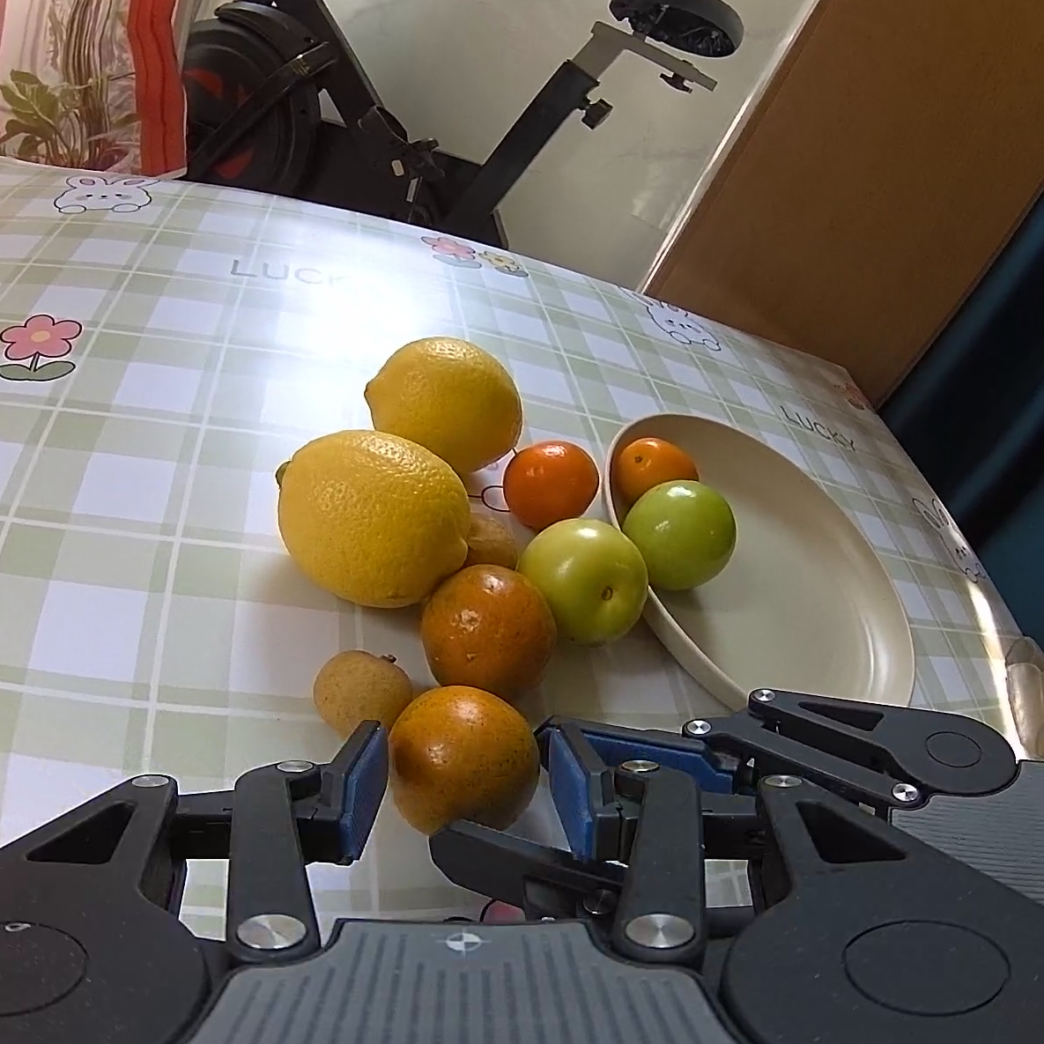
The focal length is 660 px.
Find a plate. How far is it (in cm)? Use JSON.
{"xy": [803, 609], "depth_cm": 31.3}
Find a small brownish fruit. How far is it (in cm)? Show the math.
Position in the image: (461, 748)
Edge pixels: (462, 687), (465, 819)
Apparent size = √((465 − 462)² + (819 − 687)²) = 132 px
True size ≈ 3.2 cm
Distance = focal length × true size ÷ apparent size = 660 × 3.2 ÷ 132 = 16.0 cm
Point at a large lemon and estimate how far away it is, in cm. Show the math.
Position in the image: (373, 514)
Edge pixels: (278, 519), (470, 519)
Apparent size = 470 − 278 = 192 px
True size ≈ 6.0 cm
Distance = focal length × true size ÷ apparent size = 660 × 6.0 ÷ 192 = 20.6 cm
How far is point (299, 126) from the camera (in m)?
0.93
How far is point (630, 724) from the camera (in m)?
0.24
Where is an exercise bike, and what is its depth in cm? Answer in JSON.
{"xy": [260, 64], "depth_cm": 84.6}
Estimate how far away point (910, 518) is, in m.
0.46
